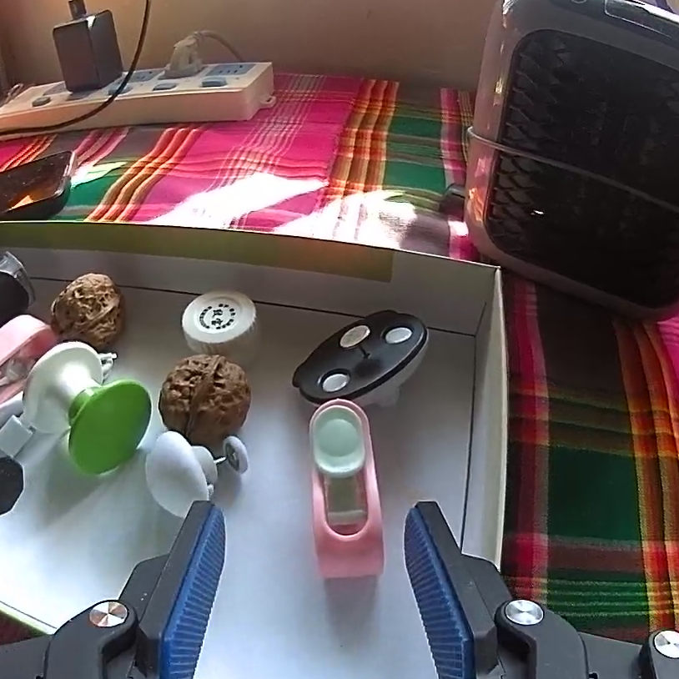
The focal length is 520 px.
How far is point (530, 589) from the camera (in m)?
0.133
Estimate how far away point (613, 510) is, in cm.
14.7
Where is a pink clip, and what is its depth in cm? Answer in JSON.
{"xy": [348, 513], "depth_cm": 13.0}
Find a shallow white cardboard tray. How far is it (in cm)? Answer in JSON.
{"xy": [339, 652], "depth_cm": 12.4}
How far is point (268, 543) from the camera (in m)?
0.145
